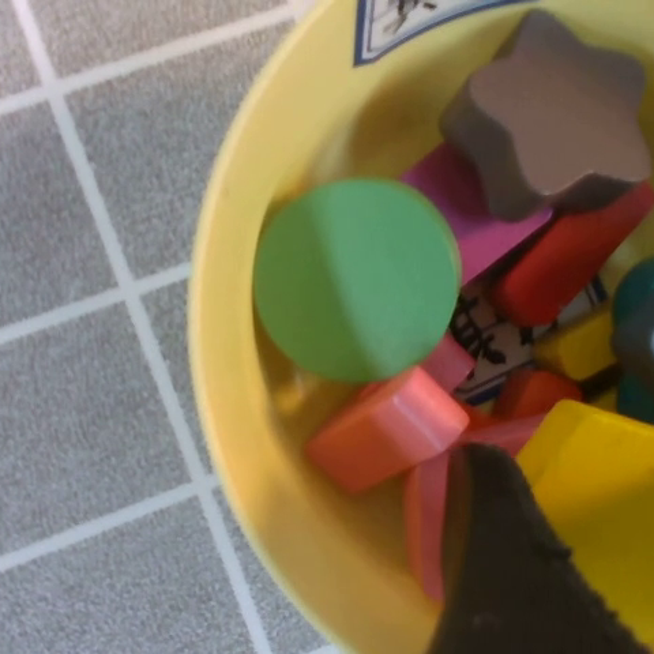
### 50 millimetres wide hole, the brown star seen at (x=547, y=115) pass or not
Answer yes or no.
yes

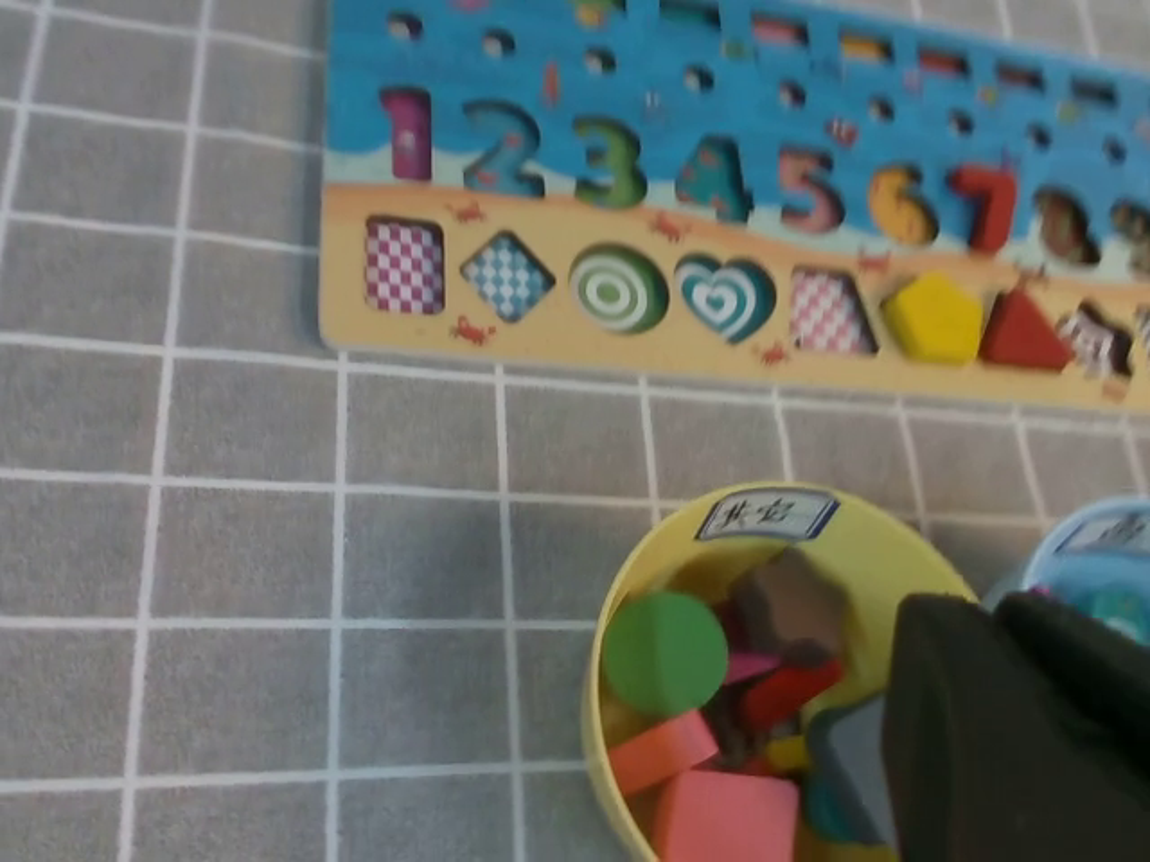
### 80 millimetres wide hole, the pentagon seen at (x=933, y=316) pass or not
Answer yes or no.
yes

